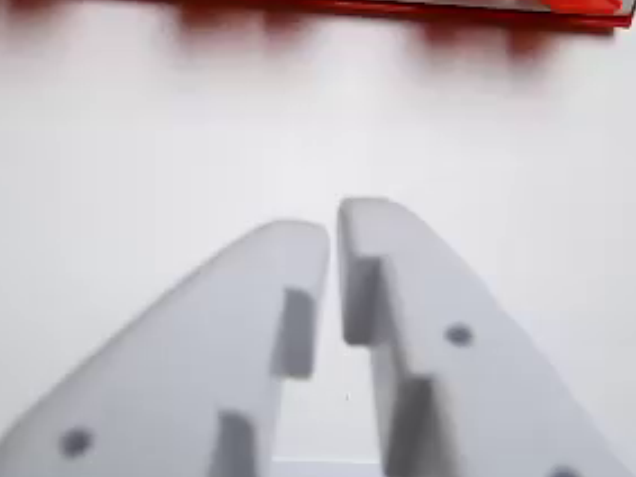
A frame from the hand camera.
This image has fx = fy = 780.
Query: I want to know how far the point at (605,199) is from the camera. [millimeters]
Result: 300
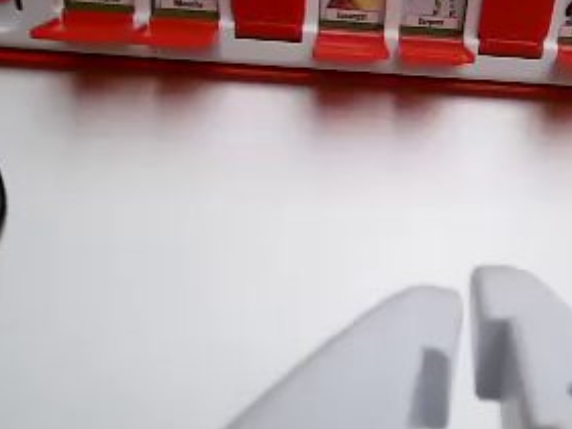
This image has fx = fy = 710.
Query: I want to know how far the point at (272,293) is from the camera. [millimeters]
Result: 267
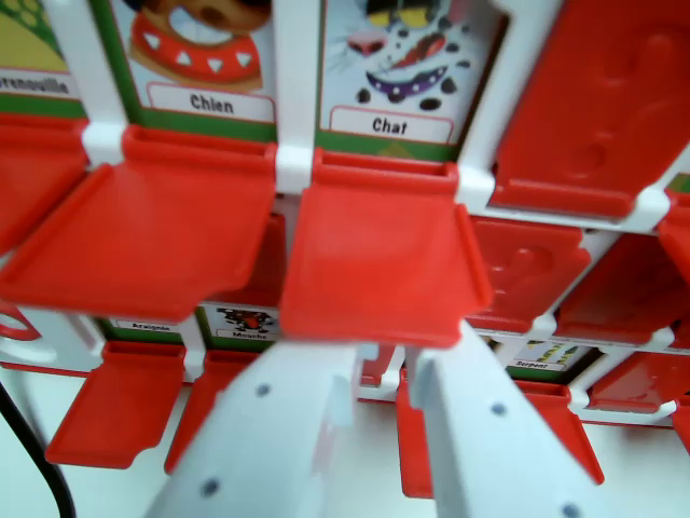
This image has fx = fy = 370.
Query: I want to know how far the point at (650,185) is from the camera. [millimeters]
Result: 61
